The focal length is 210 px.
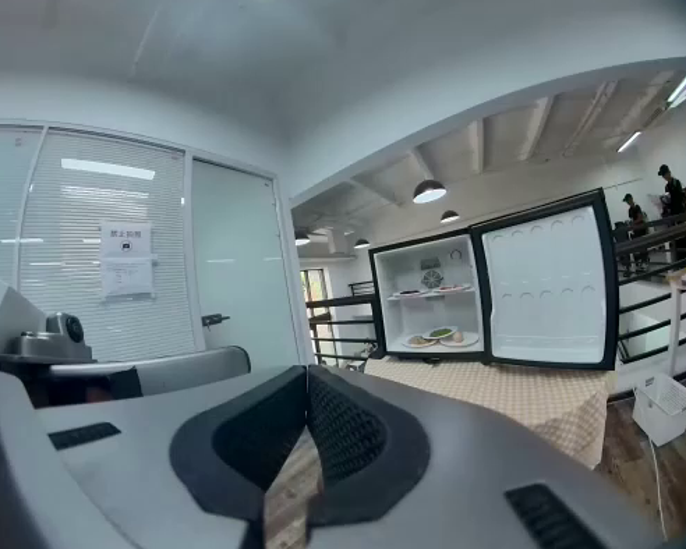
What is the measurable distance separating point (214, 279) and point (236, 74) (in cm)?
254.3

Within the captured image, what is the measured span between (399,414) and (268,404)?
52 mm

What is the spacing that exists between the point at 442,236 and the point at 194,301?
4.902 feet

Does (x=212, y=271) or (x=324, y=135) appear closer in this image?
(x=212, y=271)

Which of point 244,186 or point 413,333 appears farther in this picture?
point 244,186

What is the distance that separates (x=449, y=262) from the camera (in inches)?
36.22

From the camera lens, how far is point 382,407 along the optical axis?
0.07 meters

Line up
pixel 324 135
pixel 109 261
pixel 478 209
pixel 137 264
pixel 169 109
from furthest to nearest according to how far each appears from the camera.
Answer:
pixel 478 209 > pixel 324 135 > pixel 169 109 > pixel 137 264 > pixel 109 261

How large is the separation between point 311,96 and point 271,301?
2357 millimetres

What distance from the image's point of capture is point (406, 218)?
17.532 feet

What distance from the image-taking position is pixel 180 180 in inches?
48.63

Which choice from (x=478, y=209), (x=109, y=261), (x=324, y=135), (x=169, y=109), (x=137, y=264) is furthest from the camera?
(x=478, y=209)

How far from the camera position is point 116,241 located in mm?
828

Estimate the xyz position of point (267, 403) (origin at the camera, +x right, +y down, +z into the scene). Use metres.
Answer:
(-0.030, 0.054, 0.076)

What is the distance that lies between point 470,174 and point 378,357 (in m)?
5.21

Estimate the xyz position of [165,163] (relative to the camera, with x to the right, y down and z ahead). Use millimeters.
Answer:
(-1334, -860, 1138)

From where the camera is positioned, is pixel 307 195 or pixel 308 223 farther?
pixel 308 223

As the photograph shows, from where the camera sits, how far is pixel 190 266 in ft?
4.05

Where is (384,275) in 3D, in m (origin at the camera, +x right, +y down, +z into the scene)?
(0.180, 0.003, 0.929)

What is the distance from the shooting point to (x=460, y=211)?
15.277 ft

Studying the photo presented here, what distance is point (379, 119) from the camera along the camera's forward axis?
1594mm

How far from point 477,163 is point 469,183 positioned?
1.787 ft

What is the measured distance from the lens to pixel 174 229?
1.17 meters
